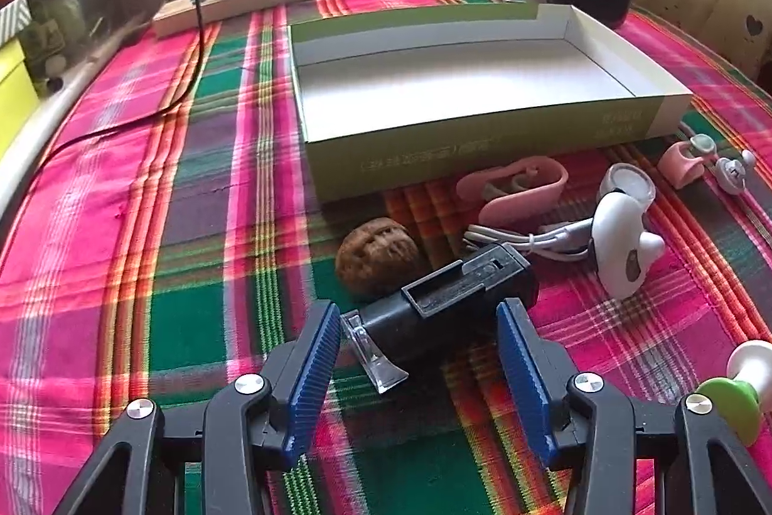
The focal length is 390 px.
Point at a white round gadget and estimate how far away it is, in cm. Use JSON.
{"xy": [627, 249], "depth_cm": 13.3}
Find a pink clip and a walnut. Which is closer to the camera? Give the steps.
Pink clip: pixel (536, 183), depth ≈ 17.6 cm
Walnut: pixel (380, 257), depth ≈ 13.1 cm
Depths: 13.1 < 17.6
Closer to the camera: walnut
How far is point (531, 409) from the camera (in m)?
0.08
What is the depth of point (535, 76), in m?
0.26
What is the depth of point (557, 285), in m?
0.15
